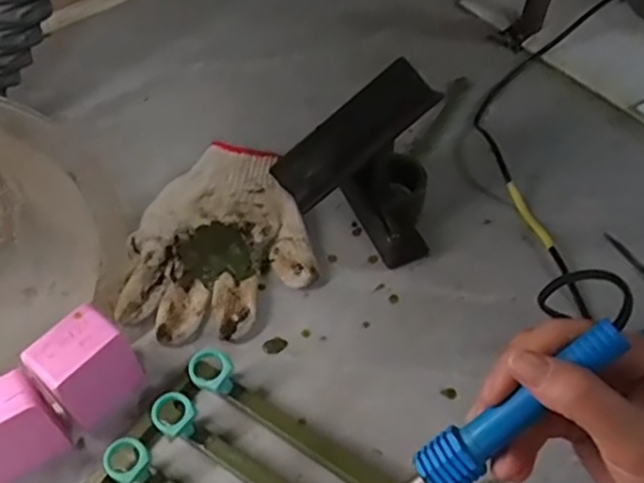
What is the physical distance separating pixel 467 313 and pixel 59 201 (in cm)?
30.7

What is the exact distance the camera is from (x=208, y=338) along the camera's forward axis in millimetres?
505

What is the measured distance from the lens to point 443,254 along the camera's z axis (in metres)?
0.553

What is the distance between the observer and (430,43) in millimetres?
772

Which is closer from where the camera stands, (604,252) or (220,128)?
(604,252)

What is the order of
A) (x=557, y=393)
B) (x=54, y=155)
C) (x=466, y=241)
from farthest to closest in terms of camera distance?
(x=466, y=241)
(x=54, y=155)
(x=557, y=393)

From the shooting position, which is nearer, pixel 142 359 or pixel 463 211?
pixel 142 359

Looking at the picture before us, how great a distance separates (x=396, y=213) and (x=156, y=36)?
40.2cm

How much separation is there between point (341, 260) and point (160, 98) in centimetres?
28.0

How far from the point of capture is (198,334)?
0.509 metres

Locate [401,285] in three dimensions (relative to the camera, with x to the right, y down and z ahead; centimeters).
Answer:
(6.4, 3.5, 53.5)

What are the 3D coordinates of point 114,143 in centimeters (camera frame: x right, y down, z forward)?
(-20.2, -9.5, 65.2)

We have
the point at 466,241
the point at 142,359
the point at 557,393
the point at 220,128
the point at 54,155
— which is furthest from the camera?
the point at 220,128

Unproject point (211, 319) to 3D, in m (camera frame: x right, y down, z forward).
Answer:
(-0.084, 0.058, 0.507)

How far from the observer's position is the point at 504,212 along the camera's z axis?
58.1cm

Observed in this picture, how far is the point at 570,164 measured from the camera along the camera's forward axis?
1.982 ft

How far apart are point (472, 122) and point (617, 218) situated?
172 mm

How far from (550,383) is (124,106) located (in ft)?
1.740

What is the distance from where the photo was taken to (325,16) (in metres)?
0.825

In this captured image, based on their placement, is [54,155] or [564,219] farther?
[564,219]

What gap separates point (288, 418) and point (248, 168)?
23.1 cm

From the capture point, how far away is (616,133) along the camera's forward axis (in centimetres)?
63.8

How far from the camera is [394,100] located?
517 millimetres
